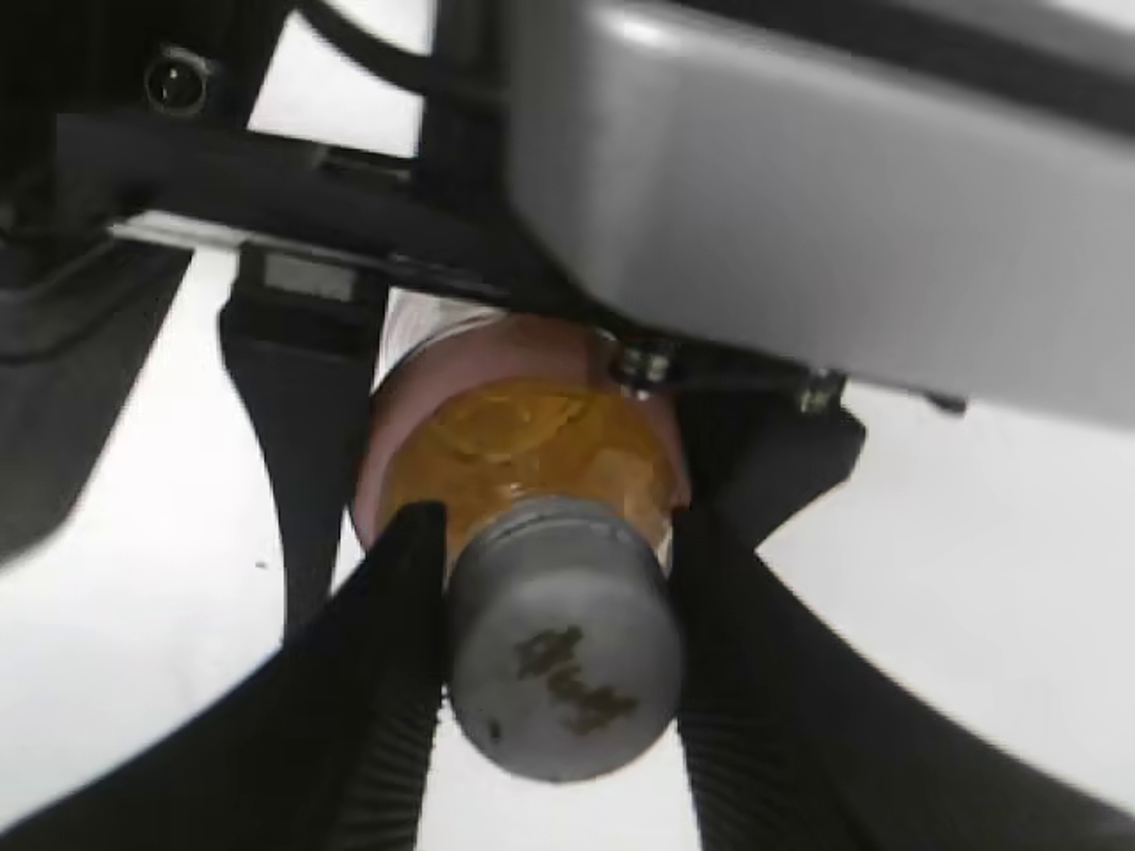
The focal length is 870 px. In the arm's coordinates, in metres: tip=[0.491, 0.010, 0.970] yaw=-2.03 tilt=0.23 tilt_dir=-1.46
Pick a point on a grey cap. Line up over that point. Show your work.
Grey cap: pixel (564, 640)
Going straight down, the gripper lands at: (564, 575)
Gap right in the picture ≈ -0.004 m
Gap up in the picture ≈ 0.004 m
Picture right, in the arm's axes = (cos(yaw), sin(yaw)) = (cos(-2.03), sin(-2.03)) = (-0.443, -0.896)
Picture up, in the arm's axes = (-sin(yaw), cos(yaw)) = (0.896, -0.443)
Move = gap right · picture right + gap up · picture up = -0.004 · (-0.443, -0.896) + 0.004 · (0.896, -0.443) = (0.005, 0.002) m
Target = tip + move = (0.491, 0.010) + (0.005, 0.002) = (0.496, 0.012) m
Distance to move = √(0.005² + 0.002²) = 0.005 m
Lined up before the move (within 0.02 m)? 0.005 < 0.02, so yes
